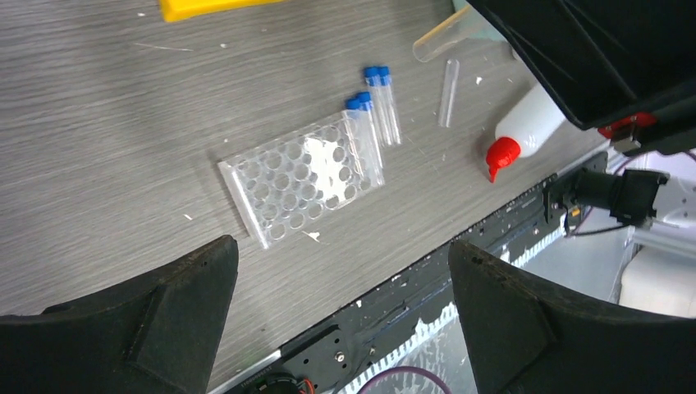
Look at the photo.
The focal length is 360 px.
The lateral offset of the white bottle from the gripper fingertips is 24 cm right.
Looking down the gripper's axis, the fingertips are behind the white bottle by 28 cm.
